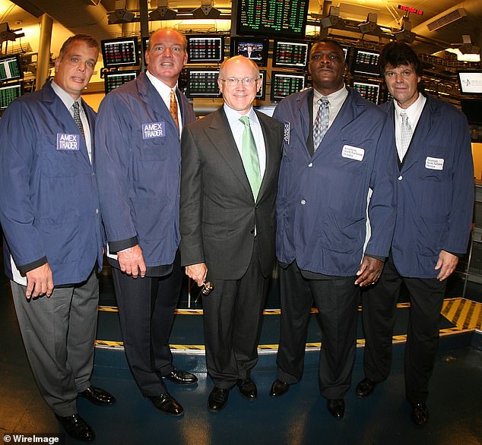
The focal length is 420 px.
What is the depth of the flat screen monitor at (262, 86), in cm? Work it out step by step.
Edges: (264, 69), (259, 100)
Real size ≈ 39.9 cm
Size in the image = √((264 - 259)² + (100 - 69)²) = 31 px
Distance = focal length · real size / size in the image = 420 · 39.9 / 31 = 540.6 cm
